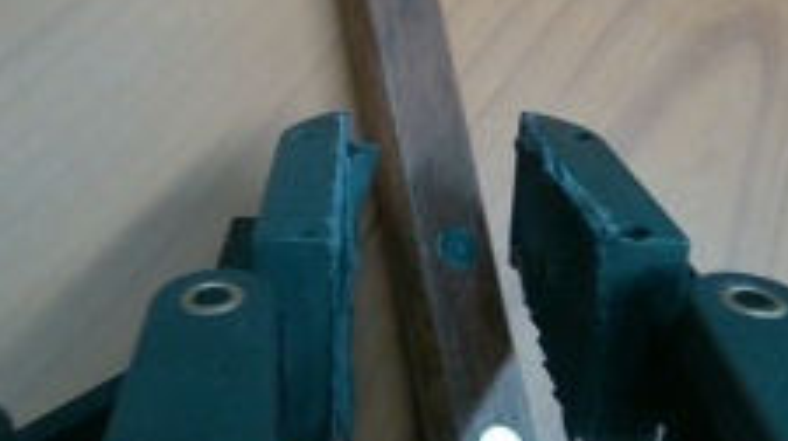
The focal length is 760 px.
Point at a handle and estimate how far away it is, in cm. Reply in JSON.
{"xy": [415, 61], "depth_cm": 10.3}
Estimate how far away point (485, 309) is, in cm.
9.0
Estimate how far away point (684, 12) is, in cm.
16.3
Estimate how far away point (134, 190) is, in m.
0.11
